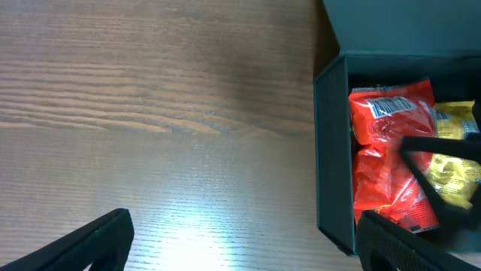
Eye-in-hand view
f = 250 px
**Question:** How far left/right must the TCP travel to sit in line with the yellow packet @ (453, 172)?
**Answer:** Right 0.22 m

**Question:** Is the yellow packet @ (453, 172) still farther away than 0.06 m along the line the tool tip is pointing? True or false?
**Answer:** True

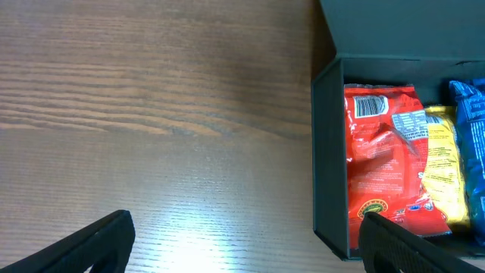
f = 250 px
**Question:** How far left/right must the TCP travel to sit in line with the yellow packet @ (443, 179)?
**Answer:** Right 0.21 m

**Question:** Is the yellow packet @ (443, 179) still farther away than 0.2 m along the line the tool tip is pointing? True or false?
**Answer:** False

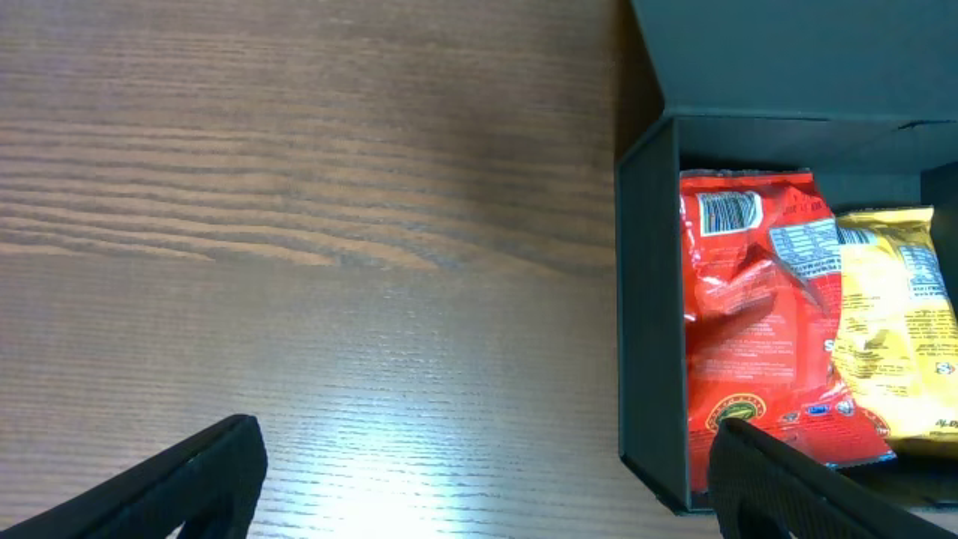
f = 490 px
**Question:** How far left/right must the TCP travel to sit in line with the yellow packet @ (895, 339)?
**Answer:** Right 0.22 m

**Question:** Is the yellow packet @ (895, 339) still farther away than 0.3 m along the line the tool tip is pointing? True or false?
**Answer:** False

